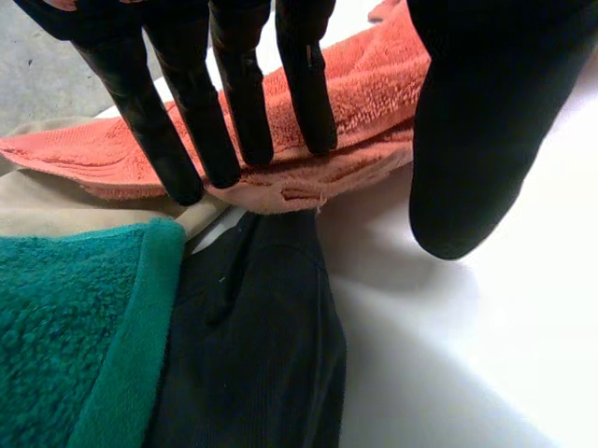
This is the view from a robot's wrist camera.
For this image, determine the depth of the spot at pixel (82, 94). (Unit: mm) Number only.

554

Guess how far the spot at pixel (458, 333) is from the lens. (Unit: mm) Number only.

186

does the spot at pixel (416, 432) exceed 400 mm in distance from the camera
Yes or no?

no

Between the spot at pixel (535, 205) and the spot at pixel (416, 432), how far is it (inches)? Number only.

6.0

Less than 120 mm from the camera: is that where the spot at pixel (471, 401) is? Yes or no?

no

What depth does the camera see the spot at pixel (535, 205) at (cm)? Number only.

22.3

